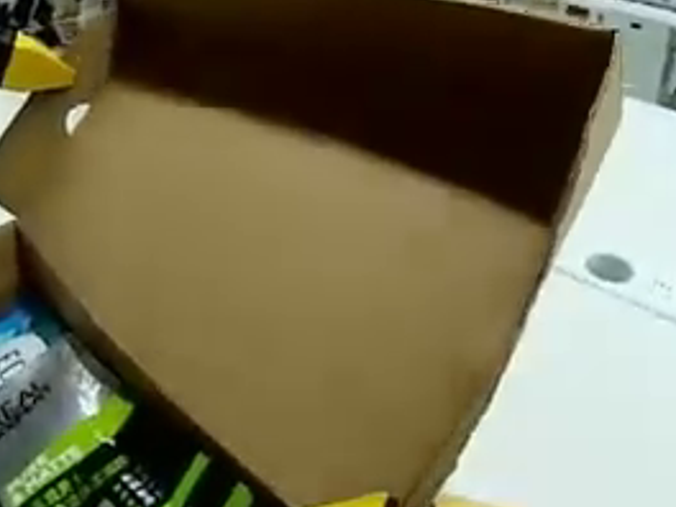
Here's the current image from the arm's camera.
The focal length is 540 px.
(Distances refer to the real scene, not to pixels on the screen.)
The straight-line distance between the spot at pixel column 485, row 241 and the spot at pixel column 195, row 75 is 18.7 centimeters.
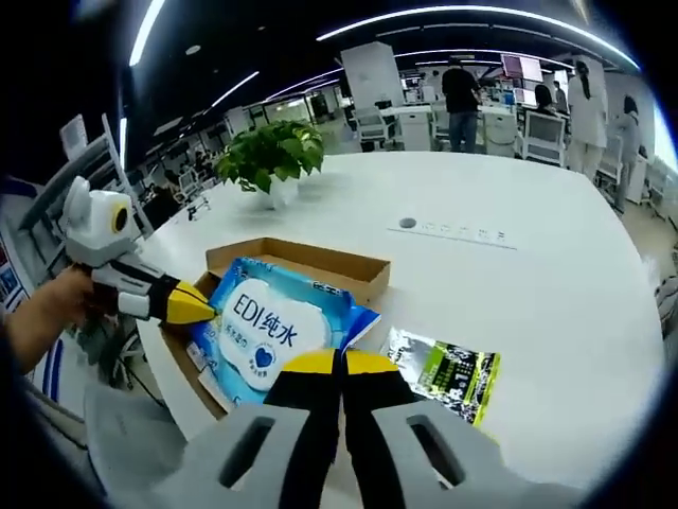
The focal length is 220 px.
The straight-line distance between the spot at pixel column 409, row 82 and the spot at pixel column 221, row 75 is 450.8 centimeters.
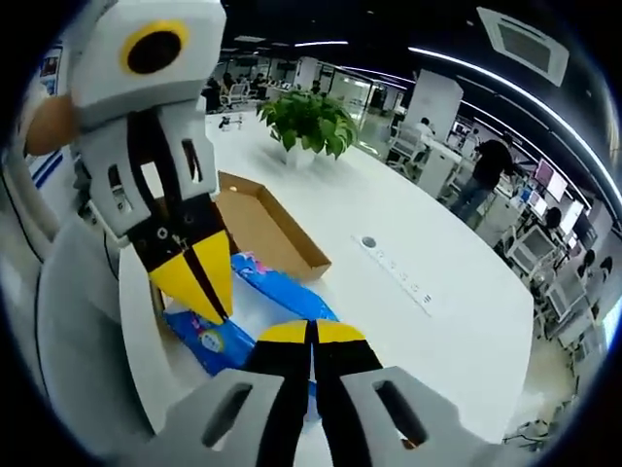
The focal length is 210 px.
The straight-line distance between the spot at pixel column 271, row 248 and the spot at pixel column 407, row 137 is 327.8 centimeters.
